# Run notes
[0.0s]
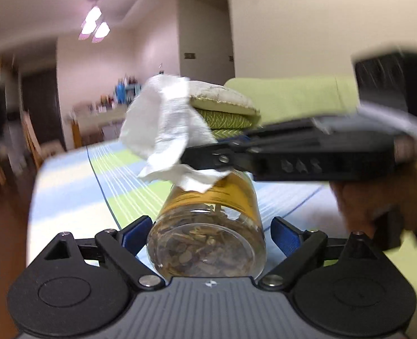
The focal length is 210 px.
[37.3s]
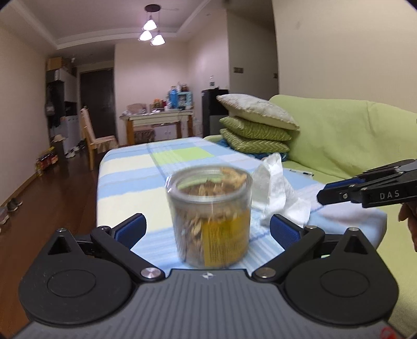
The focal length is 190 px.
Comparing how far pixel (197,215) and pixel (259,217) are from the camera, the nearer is pixel (197,215).
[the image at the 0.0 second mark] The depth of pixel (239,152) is 4.7 inches.
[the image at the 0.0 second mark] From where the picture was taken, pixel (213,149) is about 5.1 inches away.
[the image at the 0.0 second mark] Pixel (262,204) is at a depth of 10.9 inches.
